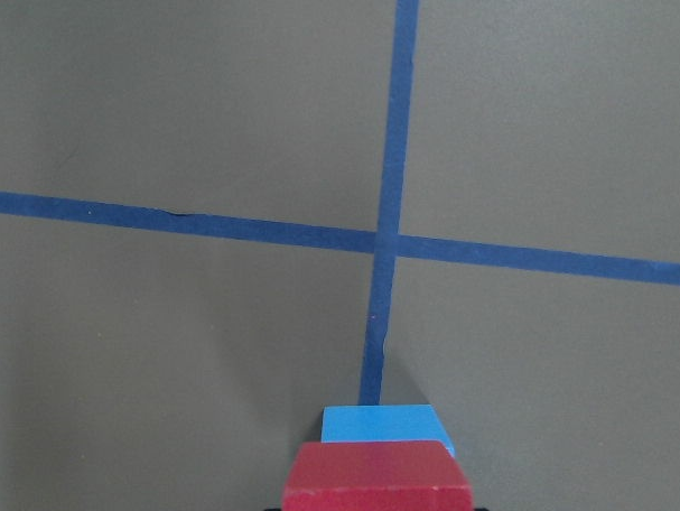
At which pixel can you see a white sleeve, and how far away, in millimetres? This image doesn't seem to have a white sleeve in it.
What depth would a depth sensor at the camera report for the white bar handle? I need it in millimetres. I can't see the white bar handle here.
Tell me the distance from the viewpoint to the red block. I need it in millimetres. Maybe 145 mm.
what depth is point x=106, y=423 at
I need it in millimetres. 243 mm.
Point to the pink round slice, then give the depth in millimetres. I don't see a pink round slice.
